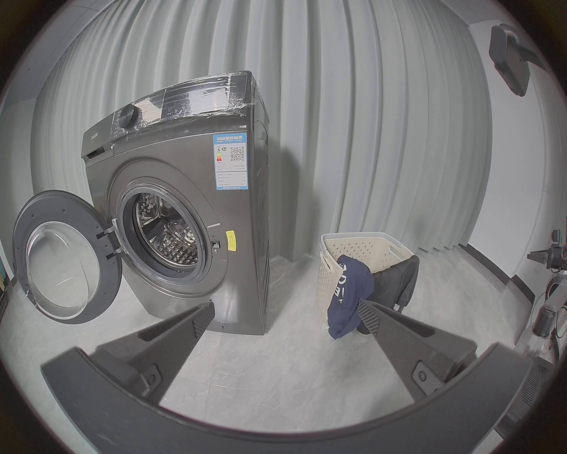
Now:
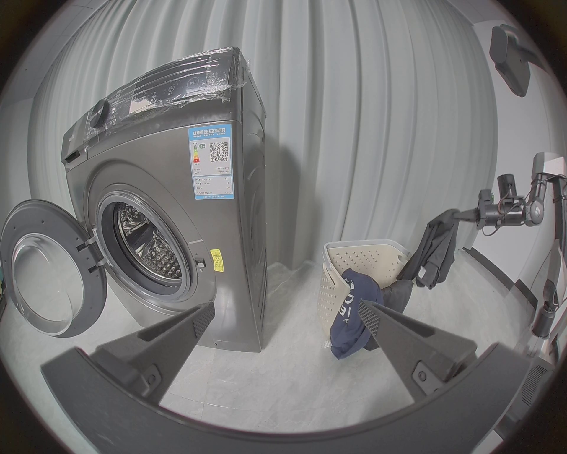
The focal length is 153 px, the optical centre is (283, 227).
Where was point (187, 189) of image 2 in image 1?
[210, 181]
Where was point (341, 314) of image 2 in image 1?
[336, 295]
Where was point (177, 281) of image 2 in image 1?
[189, 267]
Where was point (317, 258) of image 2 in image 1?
[315, 250]
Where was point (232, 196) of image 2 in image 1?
[246, 187]
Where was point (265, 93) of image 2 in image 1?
[268, 100]
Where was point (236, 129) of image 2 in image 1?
[249, 137]
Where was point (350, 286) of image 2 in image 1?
[343, 268]
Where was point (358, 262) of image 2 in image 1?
[353, 253]
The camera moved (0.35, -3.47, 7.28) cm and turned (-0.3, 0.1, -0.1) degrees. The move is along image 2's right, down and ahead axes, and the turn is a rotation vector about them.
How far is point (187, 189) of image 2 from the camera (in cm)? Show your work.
In image 1: (210, 181)
Lens distortion: too large to triangulate
Depth by eye ≈ 22.0 cm
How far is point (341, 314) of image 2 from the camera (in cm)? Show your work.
In image 1: (336, 295)
Lens distortion: too large to triangulate
Depth by eye ≈ 40.2 cm
